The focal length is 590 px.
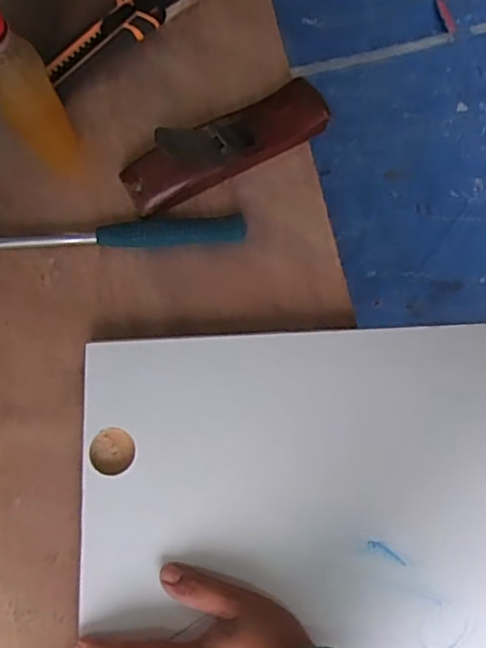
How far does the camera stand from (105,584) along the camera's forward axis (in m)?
0.434

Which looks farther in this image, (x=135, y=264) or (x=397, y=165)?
(x=397, y=165)

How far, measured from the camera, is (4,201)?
532 mm

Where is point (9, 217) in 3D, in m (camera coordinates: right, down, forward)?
(-0.214, -0.098, 0.534)

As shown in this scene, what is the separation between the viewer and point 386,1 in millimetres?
1329

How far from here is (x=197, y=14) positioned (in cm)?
59.1

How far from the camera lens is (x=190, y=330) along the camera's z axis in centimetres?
50.6

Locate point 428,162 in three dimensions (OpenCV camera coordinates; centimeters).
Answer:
(39.5, -34.6, 124.6)

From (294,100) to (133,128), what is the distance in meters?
0.153

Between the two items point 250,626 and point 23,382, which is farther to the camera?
point 23,382

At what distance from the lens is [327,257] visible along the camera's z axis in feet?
1.728

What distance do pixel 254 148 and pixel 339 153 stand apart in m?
0.755

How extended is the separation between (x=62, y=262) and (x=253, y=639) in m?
0.330

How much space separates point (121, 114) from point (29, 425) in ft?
0.974

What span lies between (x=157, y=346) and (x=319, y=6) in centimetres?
117.0

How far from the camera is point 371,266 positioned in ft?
3.865

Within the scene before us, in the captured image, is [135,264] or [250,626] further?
[135,264]

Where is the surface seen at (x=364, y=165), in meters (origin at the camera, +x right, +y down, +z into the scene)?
(0.257, -0.334, 1.232)

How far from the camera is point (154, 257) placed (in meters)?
0.512

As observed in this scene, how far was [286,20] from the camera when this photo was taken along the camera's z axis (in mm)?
1325

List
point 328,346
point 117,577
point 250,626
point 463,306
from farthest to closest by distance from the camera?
1. point 463,306
2. point 328,346
3. point 117,577
4. point 250,626

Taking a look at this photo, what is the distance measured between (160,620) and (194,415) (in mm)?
149

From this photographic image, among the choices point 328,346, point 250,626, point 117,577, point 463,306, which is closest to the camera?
point 250,626
